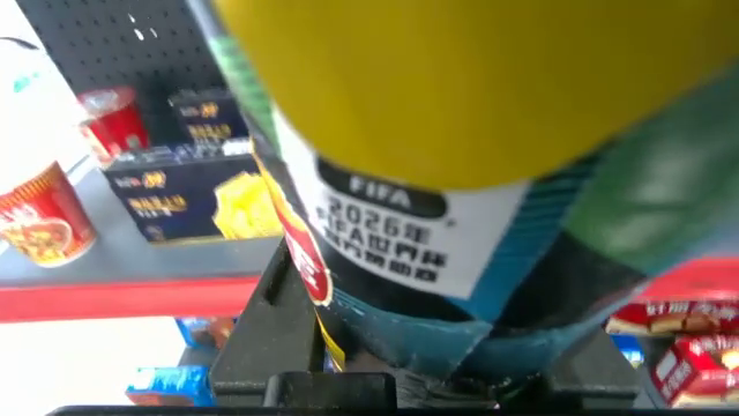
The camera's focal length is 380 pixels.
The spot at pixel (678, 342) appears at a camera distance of 59.4 centimeters.
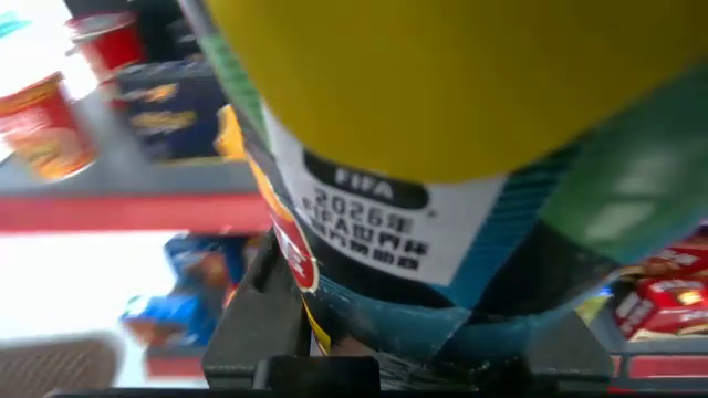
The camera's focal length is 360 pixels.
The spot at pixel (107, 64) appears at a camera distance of 45.2 centimeters.
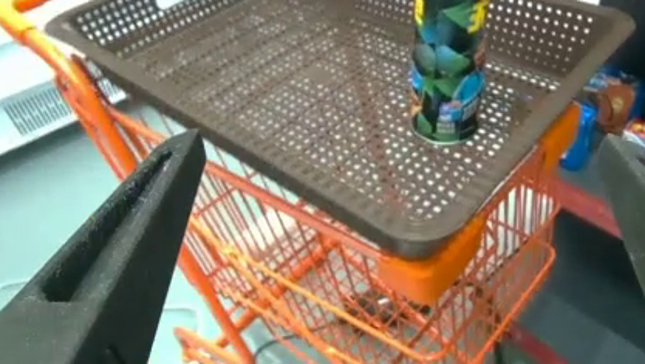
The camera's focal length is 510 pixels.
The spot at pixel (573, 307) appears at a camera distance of 104.5 centimeters.
